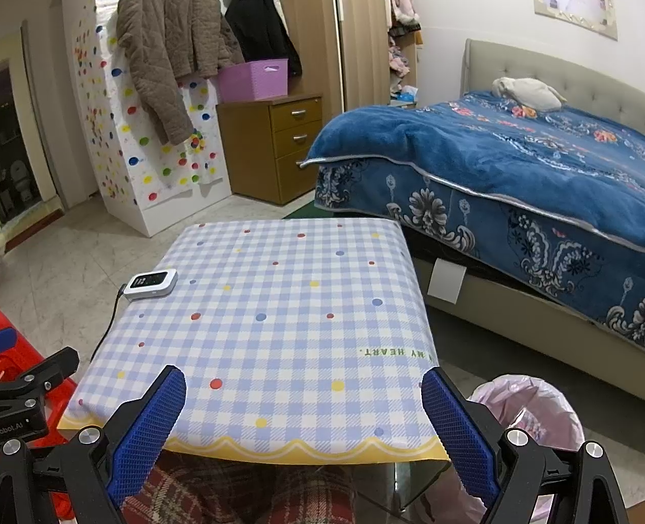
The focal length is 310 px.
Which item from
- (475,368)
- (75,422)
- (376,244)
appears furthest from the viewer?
(475,368)

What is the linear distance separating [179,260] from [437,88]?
8.497 feet

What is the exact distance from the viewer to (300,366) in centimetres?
34.7

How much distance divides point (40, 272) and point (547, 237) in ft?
7.922

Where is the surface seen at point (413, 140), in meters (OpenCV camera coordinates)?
(0.194, -0.259, 0.613)

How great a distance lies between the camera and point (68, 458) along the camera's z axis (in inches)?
1.97

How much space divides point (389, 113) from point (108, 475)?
30.84 inches

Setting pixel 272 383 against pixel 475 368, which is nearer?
pixel 272 383

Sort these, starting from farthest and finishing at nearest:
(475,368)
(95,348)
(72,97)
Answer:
(72,97), (95,348), (475,368)

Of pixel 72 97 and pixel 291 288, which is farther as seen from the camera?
pixel 72 97

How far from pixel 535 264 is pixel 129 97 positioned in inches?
67.46

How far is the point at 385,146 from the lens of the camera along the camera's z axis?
642mm

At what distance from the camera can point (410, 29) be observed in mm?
1899

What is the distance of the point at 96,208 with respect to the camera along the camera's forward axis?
2.158m

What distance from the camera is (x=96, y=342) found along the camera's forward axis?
0.929 meters

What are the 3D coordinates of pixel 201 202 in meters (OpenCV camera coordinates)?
(-0.715, -0.364, 1.750)

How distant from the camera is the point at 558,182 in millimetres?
480

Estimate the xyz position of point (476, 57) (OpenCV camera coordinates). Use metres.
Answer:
(1.202, -1.599, 1.827)

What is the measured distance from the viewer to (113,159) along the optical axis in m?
1.386

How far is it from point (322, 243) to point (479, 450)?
509mm

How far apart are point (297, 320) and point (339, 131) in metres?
0.465

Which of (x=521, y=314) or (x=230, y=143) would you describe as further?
(x=230, y=143)

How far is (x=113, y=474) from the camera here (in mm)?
55
